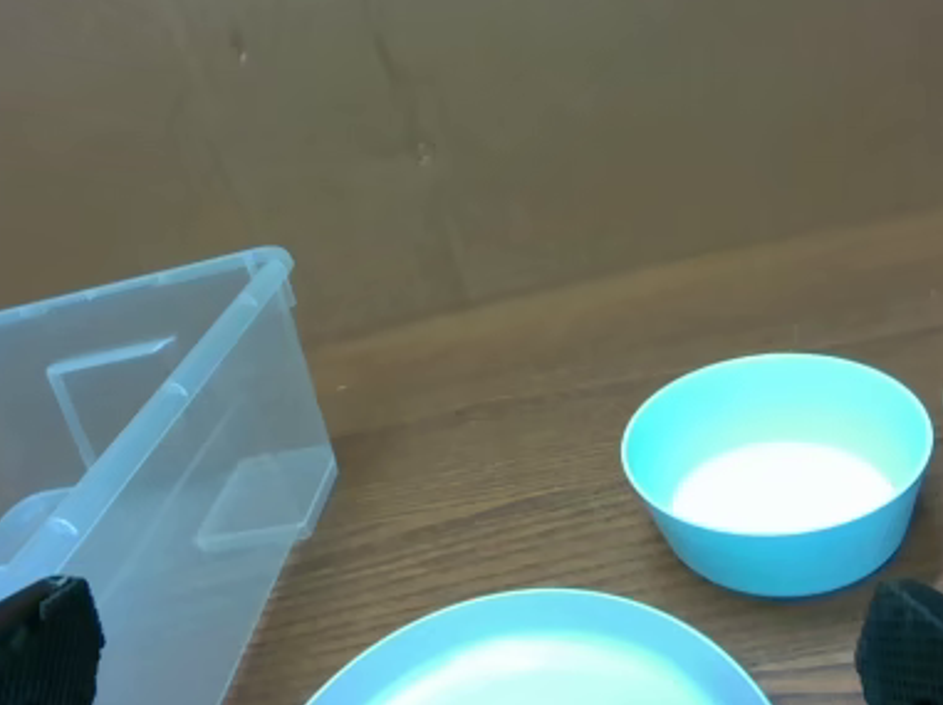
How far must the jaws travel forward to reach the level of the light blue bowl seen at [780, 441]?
~25.7cm
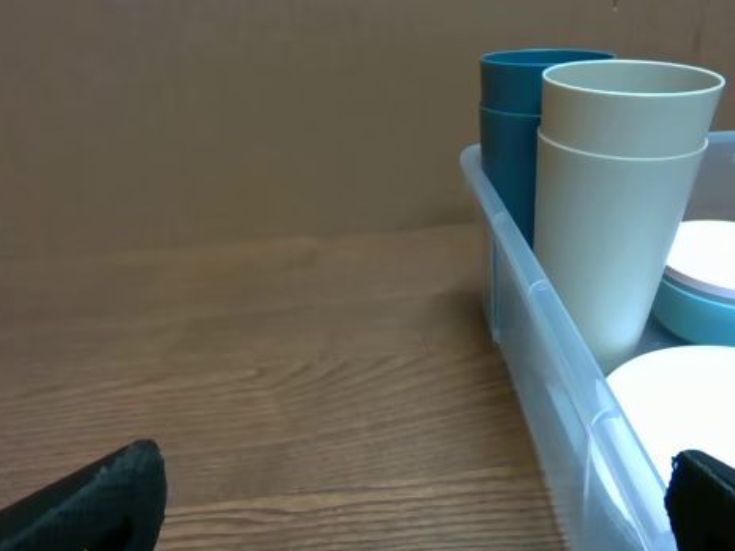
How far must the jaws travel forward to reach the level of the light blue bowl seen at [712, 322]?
~23.9cm
